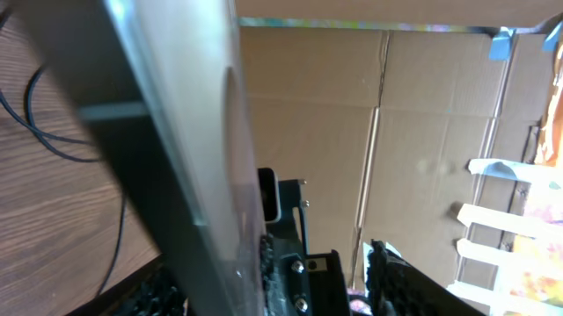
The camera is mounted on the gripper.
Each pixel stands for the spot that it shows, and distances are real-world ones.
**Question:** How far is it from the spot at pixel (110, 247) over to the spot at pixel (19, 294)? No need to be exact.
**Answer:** Straight line: 14 centimetres.

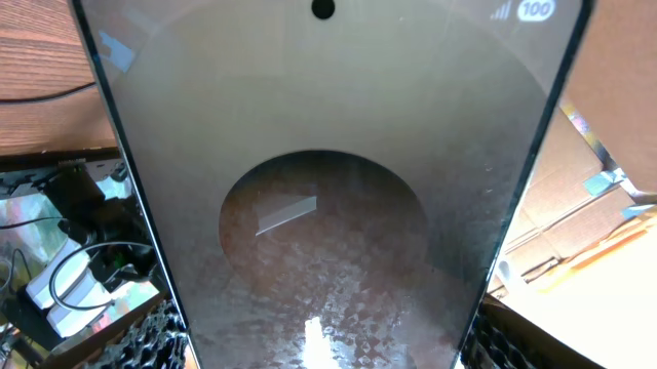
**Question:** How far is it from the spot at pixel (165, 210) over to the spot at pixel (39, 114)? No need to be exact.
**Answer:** Straight line: 49 centimetres.

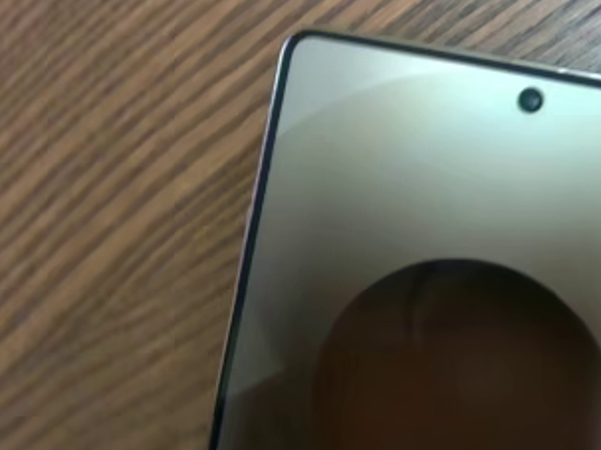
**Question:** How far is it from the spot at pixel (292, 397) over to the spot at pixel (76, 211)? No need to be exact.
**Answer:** Straight line: 6 centimetres.

